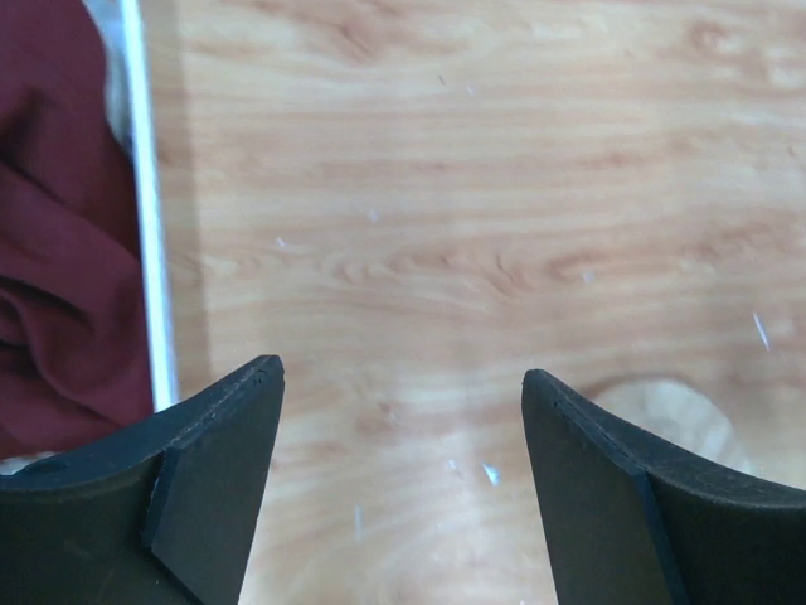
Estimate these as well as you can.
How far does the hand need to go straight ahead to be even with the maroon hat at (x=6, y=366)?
~4.5 centimetres

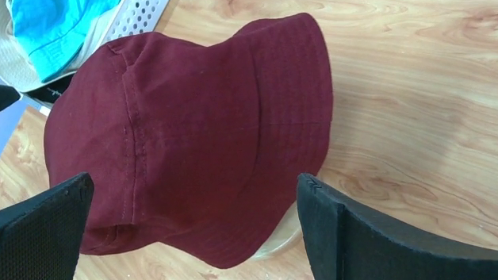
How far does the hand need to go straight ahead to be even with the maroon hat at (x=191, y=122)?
~4.8 centimetres

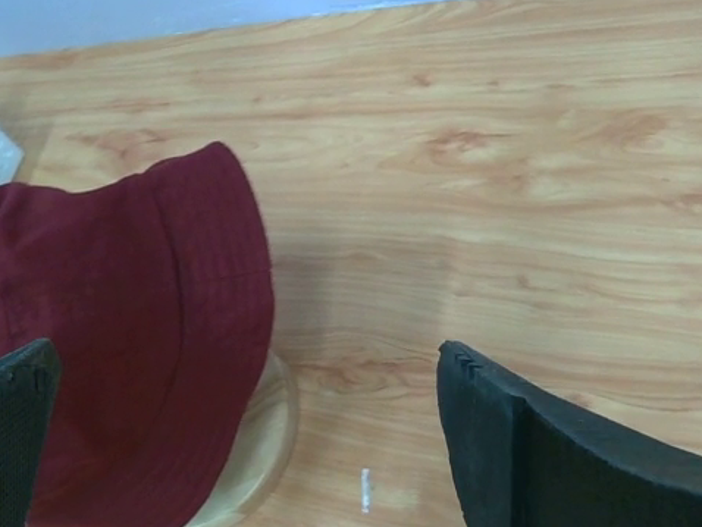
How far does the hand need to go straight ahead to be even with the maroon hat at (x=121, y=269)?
~9.7 centimetres

